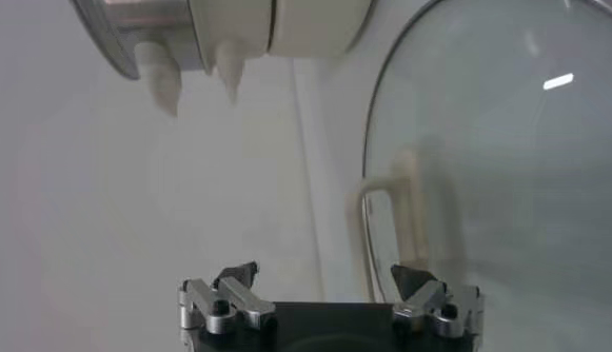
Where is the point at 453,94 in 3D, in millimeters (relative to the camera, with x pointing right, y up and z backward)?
(94, 52, -219)

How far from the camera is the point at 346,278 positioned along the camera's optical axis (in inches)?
19.77

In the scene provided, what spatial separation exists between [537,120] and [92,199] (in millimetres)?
652

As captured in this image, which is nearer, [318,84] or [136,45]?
[136,45]

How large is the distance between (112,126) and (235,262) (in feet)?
1.052

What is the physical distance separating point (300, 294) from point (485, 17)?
0.560 metres

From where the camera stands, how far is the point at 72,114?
0.597 m

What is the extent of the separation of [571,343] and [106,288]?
0.655m

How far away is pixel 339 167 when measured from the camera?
45.4 centimetres

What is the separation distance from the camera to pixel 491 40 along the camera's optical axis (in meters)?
0.184

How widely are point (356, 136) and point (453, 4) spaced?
0.609ft

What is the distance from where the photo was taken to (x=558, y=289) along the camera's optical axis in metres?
0.165

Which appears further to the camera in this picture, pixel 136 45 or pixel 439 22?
pixel 136 45

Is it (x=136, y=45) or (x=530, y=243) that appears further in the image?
(x=136, y=45)

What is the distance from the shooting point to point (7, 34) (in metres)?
0.571

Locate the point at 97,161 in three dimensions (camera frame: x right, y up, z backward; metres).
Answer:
(-0.360, 0.024, -0.602)

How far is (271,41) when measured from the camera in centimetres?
30.8

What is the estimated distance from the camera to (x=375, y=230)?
0.365 meters

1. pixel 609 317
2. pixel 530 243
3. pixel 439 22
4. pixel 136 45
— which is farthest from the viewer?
pixel 136 45

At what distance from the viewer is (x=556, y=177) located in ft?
0.521

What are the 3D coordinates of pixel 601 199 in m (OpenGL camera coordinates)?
(0.124, -0.010, -0.141)

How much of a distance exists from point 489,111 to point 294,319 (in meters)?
0.154

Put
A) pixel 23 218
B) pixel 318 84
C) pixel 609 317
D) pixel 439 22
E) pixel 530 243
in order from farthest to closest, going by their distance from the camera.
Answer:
pixel 23 218 → pixel 318 84 → pixel 439 22 → pixel 530 243 → pixel 609 317
